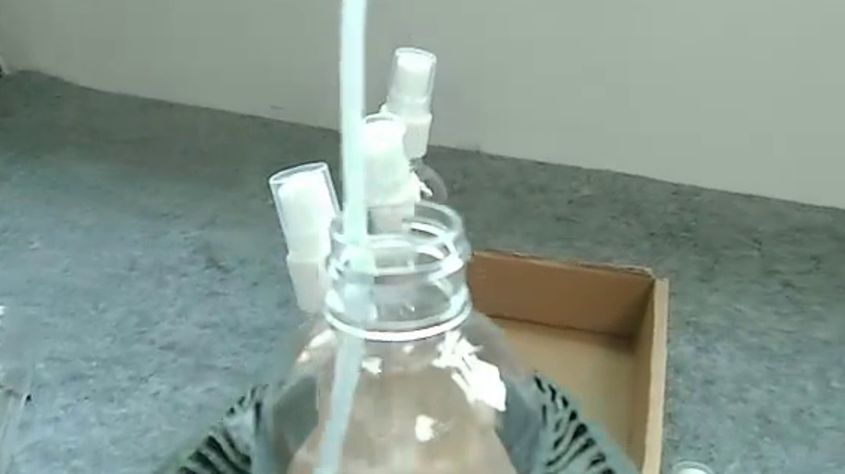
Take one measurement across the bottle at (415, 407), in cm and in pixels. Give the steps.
True size ≈ 4.3 cm
Edges: (265, 407), (537, 407)
Size in the image = 537 - 265 = 272 px
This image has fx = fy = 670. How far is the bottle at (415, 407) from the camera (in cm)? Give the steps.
Distance from the camera = focal length · true size / size in the image = 670 · 4.3 / 272 = 10.6 cm
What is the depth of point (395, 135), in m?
0.22
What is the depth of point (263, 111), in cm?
58.4
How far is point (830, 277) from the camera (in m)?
0.38
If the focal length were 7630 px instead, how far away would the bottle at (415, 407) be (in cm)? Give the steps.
Distance from the camera = focal length · true size / size in the image = 7630 · 4.3 / 272 = 120.6 cm
